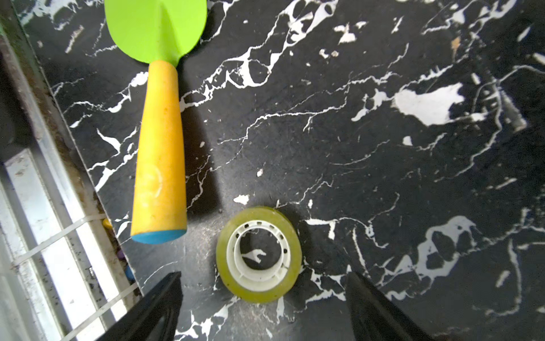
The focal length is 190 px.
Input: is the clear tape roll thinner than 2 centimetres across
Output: no
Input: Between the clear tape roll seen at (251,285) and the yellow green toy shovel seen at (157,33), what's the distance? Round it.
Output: about 16 centimetres
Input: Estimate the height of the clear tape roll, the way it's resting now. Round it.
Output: about 2 centimetres
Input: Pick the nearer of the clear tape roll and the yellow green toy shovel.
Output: the clear tape roll
